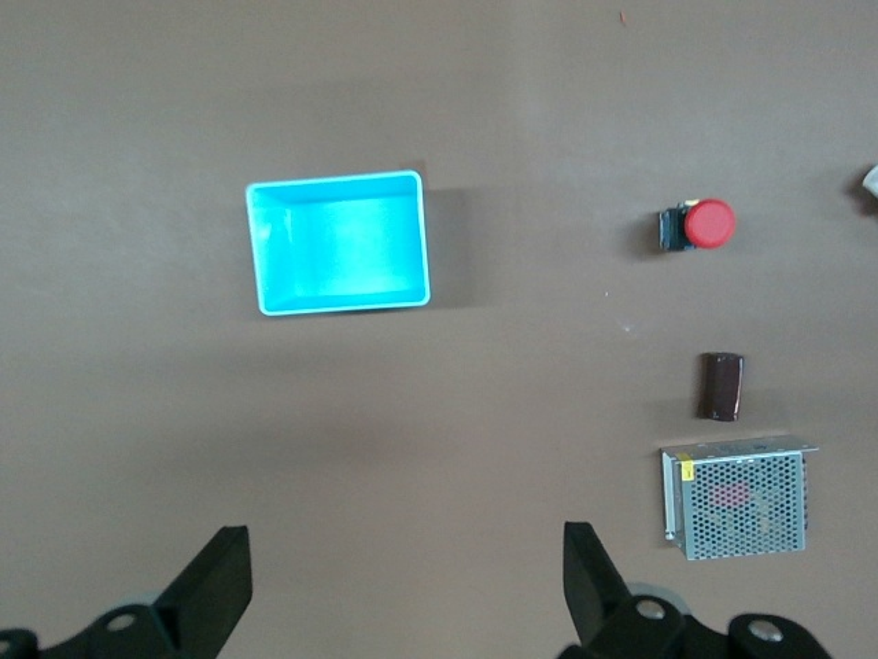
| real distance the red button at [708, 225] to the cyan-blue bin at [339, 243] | 32 cm |
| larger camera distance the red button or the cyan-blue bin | the cyan-blue bin |
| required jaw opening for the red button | 4 cm |
